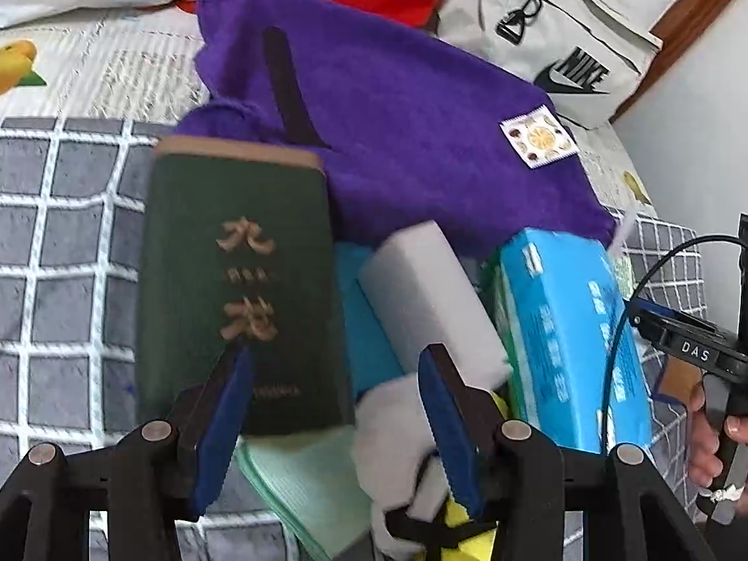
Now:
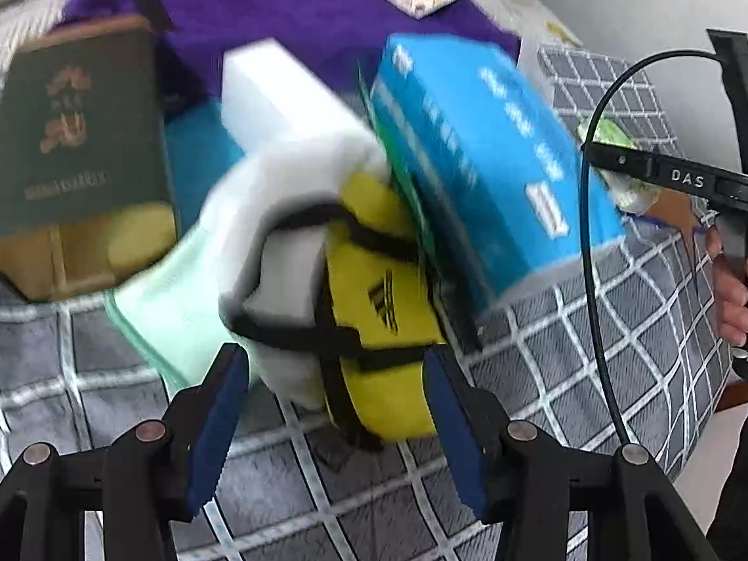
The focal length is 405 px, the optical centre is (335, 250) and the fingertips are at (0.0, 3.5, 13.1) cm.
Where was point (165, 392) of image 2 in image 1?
[283, 535]
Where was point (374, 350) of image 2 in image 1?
[455, 526]
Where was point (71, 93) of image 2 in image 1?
[250, 260]
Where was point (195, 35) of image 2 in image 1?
[351, 175]
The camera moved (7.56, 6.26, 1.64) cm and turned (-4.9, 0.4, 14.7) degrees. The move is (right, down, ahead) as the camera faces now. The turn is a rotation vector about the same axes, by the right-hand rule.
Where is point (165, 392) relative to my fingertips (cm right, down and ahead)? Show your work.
Same point in image 1: (283, 535)
Lens distortion: too large to triangulate
Depth ~ 14.7 cm
Right of the camera ~ -6.9 cm
Down from the camera ~ 5.7 cm
Offset = (right, down, depth) - fingertips = (-6.9, 5.7, 14.7) - (0.0, 3.5, 13.1) = (-6.9, 2.2, 1.6) cm
Would the fingertips close on that exact spot? no
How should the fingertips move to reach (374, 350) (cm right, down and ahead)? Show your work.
Same point in image 1: (455, 526)
Lens distortion: too large to triangulate
Depth ~ 14.3 cm
Right of the camera = (x - centre x) * depth / focal length = (374 - 335) * 14.3 / 405 = 1.4 cm
Down from the camera = (y - centre y) * depth / focal length = (350 - 250) * 14.3 / 405 = 3.5 cm
Offset = (right, down, depth) - fingertips = (1.4, 3.5, 14.3) - (0.0, 3.5, 13.1) = (1.4, 0.0, 1.2) cm
Would the fingertips close on that exact spot? maybe
